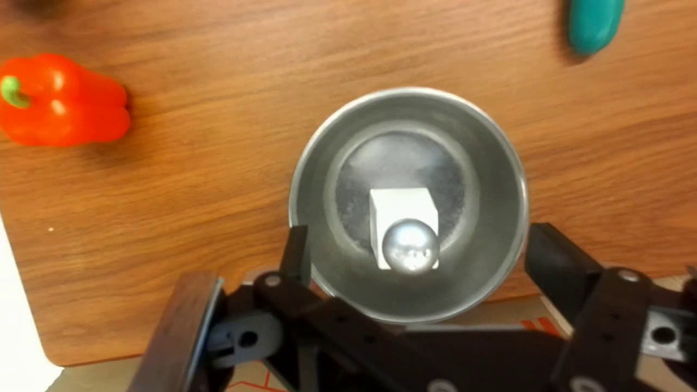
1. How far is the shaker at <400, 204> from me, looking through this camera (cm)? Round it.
About 23 centimetres
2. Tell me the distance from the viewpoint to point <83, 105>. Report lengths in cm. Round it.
About 21 centimetres
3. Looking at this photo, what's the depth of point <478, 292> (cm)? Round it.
About 22 centimetres
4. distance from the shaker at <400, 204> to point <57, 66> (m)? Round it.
About 0.19 metres
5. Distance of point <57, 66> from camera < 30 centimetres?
Yes
